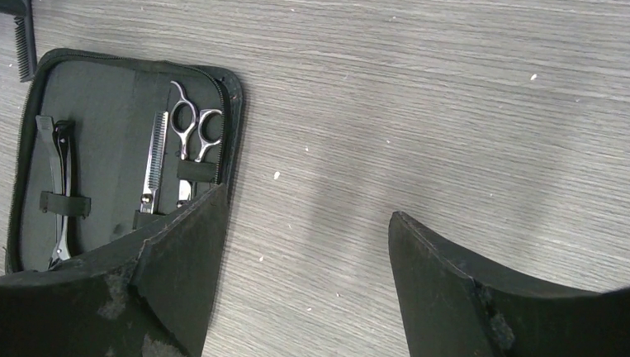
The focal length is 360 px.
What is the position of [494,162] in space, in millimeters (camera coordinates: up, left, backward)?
(10, -108, -216)

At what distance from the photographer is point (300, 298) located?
9.93 inches

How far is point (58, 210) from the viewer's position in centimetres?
30.7

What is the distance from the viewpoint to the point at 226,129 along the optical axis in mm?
261

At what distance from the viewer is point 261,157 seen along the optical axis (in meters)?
0.264

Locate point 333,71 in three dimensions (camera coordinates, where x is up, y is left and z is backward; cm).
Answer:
(7.4, -1.3, -24.8)

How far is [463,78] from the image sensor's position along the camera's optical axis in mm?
223

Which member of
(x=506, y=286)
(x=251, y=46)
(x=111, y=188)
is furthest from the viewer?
(x=111, y=188)

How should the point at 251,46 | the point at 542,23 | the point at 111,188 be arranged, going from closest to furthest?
the point at 542,23 < the point at 251,46 < the point at 111,188

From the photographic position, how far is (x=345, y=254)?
0.243 m

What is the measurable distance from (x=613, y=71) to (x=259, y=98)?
0.715 ft

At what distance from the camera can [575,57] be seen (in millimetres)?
204

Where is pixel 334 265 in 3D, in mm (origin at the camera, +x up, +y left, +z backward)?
(-60, -13, -245)

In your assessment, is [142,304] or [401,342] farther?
[401,342]

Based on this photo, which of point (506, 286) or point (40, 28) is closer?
point (506, 286)

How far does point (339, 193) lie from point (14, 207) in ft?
1.038

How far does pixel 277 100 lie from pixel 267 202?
0.245ft

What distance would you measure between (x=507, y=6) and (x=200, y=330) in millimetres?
240

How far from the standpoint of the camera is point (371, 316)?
0.777 feet

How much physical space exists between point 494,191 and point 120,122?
0.295 metres

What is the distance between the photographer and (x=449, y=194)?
224mm

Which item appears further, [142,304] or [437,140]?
[437,140]

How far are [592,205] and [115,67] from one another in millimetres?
364
